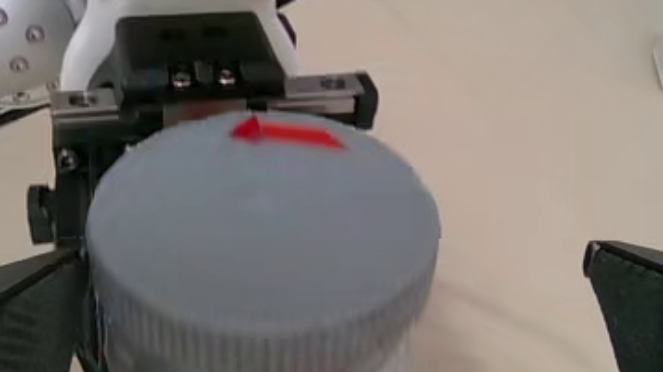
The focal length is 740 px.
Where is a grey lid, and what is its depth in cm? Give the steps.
Pixel: (262, 260)
Opposite edges: (89, 247), (437, 247)
Apparent size = 437 - 89 = 348 px
Real size ≈ 4.5 cm
Distance from the camera = focal length · real size / apparent size = 740 · 4.5 / 348 = 9.6 cm
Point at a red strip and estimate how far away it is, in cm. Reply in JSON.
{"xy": [252, 130], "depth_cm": 11.4}
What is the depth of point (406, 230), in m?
0.098
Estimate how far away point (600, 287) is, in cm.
9.9
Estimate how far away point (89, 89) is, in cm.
18.2
